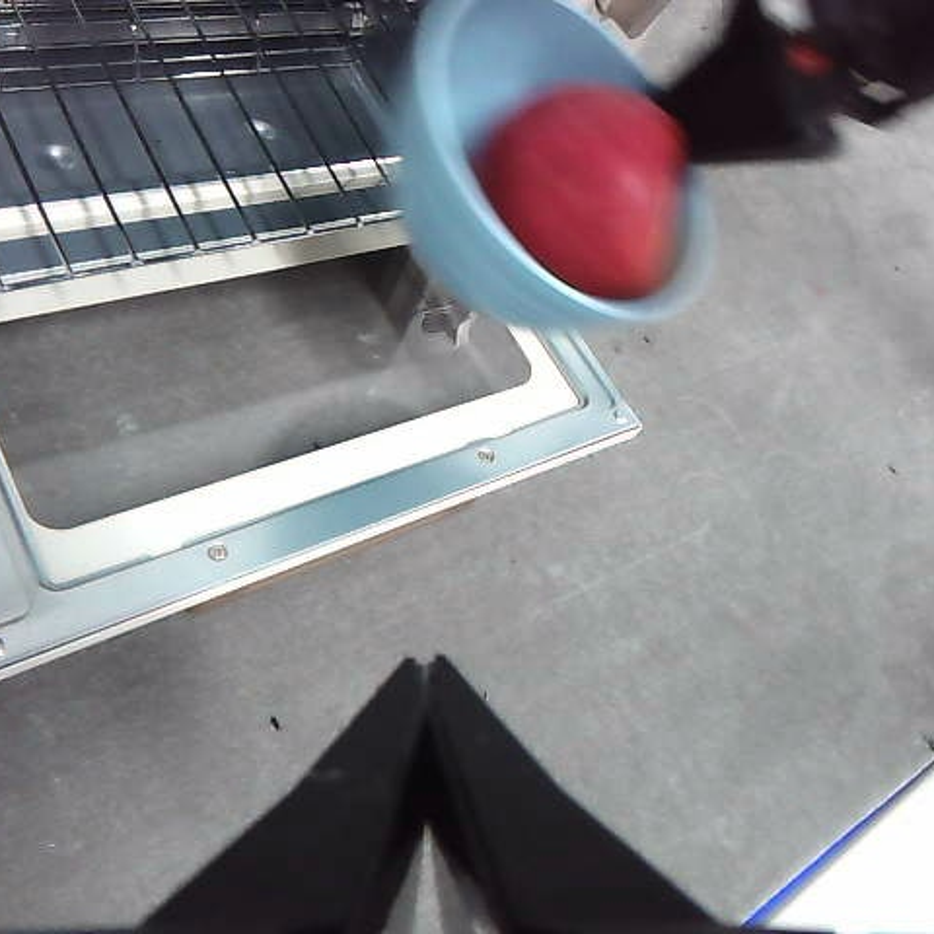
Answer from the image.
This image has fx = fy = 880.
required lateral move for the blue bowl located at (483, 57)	right
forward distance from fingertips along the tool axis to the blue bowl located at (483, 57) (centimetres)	21.8
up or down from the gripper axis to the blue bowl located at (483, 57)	up
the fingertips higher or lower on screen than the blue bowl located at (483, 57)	lower
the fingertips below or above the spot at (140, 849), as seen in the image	above
